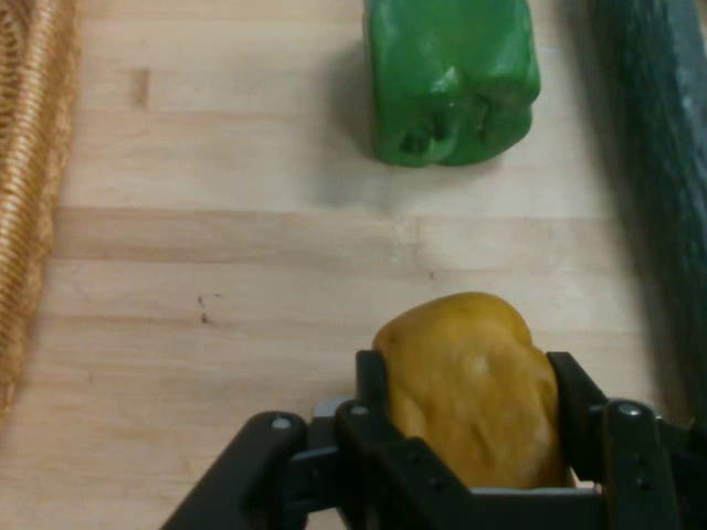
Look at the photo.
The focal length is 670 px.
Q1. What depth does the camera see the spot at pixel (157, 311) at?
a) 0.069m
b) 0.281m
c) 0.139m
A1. b

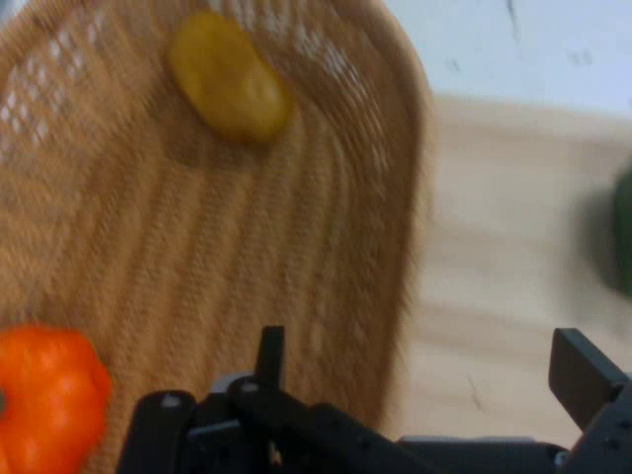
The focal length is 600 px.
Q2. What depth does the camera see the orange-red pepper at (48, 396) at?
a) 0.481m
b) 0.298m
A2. b

